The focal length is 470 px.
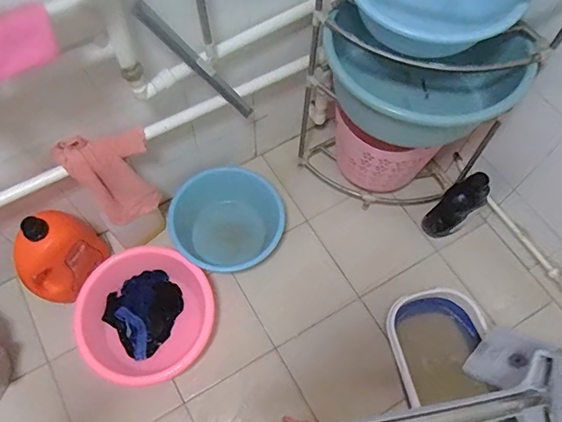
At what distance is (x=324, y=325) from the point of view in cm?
142.9

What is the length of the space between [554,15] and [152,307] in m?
1.278

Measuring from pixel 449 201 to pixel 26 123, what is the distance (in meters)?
1.159

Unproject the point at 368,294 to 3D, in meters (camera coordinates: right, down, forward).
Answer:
(0.269, 0.256, 1.462)

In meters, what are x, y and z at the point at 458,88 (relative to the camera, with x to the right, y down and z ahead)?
(0.439, -0.303, 1.188)

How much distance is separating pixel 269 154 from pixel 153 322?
0.687 m

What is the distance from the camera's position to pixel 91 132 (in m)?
1.126

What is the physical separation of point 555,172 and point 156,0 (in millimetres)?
1072

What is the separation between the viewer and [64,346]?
1379mm

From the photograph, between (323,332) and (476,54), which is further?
(323,332)

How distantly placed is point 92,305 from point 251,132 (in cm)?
73.4

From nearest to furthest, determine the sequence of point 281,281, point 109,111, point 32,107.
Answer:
1. point 32,107
2. point 109,111
3. point 281,281

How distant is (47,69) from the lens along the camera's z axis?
33.73 inches

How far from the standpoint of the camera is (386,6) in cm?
101.0

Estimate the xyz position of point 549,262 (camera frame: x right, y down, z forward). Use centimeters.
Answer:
(78.0, 14.9, 141.3)

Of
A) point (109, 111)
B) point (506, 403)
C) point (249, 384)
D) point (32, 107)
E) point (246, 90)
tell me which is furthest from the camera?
point (249, 384)

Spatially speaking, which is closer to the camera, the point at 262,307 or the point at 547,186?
the point at 547,186

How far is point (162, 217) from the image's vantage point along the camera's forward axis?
60.94 inches

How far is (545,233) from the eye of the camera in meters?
1.399

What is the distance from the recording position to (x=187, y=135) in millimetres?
1367

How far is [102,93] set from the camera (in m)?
1.012

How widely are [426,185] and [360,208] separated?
0.796 feet

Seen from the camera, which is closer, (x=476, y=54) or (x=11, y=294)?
(x=476, y=54)
